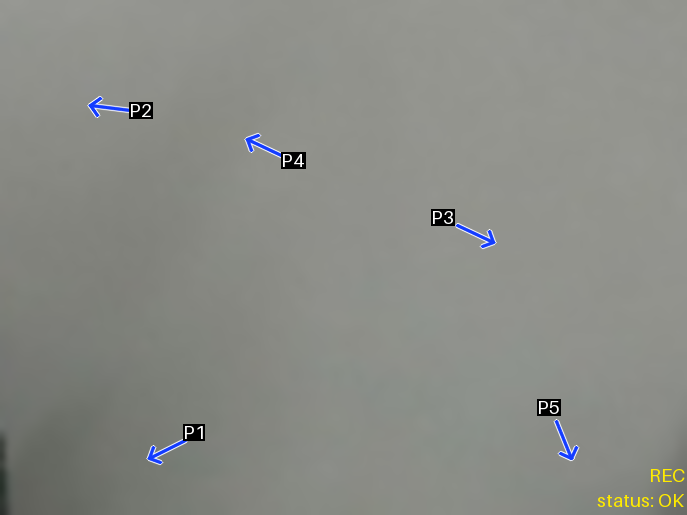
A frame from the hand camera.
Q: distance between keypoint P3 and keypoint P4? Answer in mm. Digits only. 31
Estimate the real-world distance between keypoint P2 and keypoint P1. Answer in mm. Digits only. 42
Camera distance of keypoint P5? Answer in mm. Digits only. 117
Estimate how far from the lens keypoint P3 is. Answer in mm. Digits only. 127
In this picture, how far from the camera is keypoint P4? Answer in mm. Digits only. 127
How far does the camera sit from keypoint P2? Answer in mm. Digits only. 125
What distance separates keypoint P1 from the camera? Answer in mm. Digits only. 108
